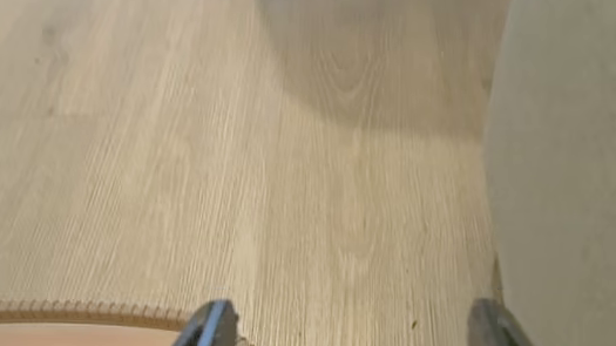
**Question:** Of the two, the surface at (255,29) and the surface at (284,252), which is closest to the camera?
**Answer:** the surface at (284,252)

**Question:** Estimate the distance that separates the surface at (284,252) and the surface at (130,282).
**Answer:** 13.7 cm

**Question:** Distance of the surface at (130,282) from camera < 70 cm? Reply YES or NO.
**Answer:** YES

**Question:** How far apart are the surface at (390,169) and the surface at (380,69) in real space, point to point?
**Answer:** 15.5 cm

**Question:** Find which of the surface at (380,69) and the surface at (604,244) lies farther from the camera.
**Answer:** the surface at (380,69)

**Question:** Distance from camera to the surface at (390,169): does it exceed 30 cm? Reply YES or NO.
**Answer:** YES

